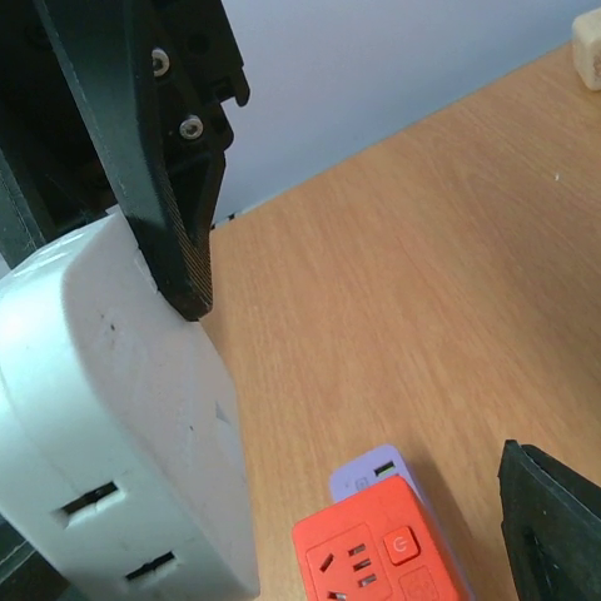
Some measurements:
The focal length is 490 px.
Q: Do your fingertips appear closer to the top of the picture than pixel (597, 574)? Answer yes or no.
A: Yes.
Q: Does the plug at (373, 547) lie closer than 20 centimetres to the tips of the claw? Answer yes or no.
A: Yes.
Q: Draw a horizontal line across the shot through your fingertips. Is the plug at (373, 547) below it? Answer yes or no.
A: Yes.
